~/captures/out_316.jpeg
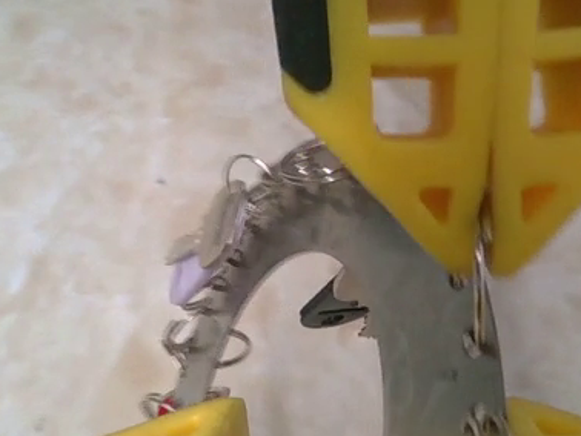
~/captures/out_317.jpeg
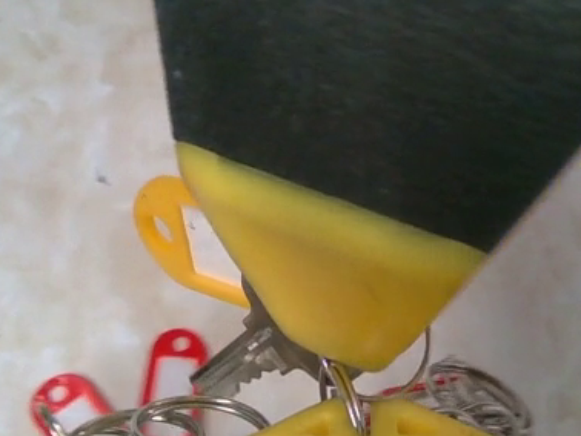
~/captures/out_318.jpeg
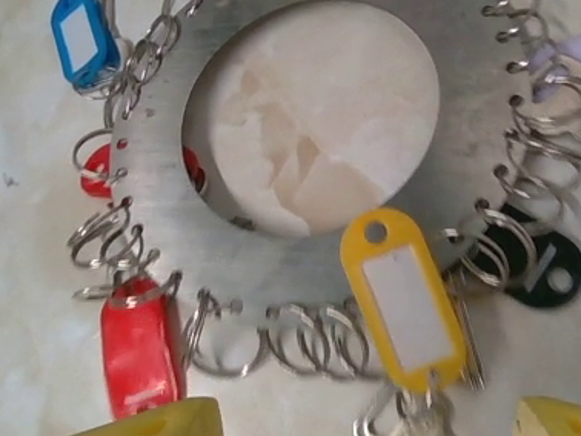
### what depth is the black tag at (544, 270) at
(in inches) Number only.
6.2

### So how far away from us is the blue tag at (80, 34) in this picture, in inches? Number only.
9.8

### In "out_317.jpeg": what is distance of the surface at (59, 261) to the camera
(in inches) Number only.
9.9

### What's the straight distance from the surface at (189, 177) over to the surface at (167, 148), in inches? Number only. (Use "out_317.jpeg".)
8.6

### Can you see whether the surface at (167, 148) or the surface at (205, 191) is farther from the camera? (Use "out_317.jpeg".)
surface at (167, 148)

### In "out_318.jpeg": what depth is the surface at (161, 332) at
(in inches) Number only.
7.6

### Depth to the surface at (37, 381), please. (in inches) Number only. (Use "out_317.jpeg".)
9.3

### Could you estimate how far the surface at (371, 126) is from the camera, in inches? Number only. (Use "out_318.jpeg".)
7.6

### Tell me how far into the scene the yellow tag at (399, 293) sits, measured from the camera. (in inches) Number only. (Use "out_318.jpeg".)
6.0

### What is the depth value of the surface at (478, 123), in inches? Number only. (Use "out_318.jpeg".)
7.0

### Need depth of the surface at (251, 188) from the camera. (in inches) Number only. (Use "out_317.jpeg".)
2.5

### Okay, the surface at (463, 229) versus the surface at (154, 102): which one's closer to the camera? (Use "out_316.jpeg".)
surface at (463, 229)

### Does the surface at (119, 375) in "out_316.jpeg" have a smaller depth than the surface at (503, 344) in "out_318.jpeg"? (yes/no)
no

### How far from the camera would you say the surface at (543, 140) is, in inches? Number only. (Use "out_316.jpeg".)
2.8

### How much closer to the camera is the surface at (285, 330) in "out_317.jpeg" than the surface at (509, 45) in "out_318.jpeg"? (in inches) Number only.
3.8

